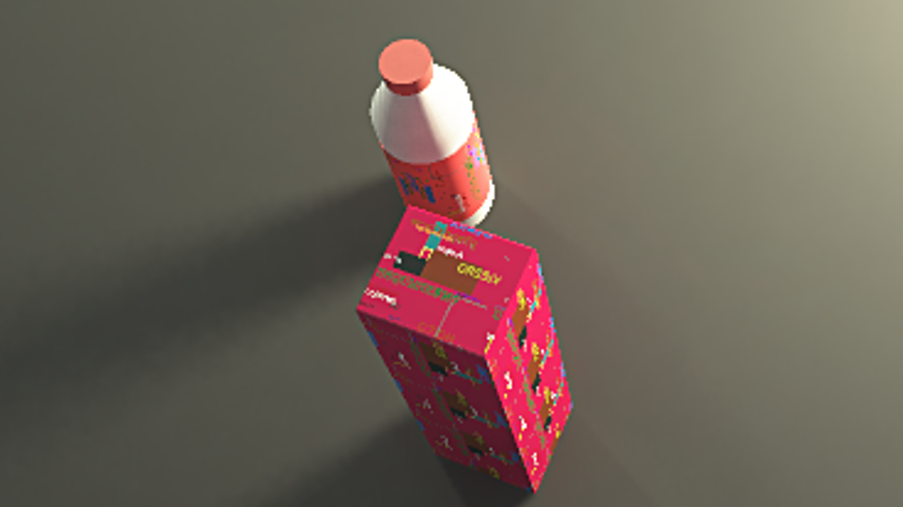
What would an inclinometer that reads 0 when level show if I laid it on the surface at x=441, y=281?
0 degrees
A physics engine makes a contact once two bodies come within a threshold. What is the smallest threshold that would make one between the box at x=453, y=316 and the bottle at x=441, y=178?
0.096 metres
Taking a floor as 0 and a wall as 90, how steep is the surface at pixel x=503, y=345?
88 degrees
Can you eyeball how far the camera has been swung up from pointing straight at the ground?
26 degrees
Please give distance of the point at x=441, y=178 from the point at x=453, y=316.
0.222 metres
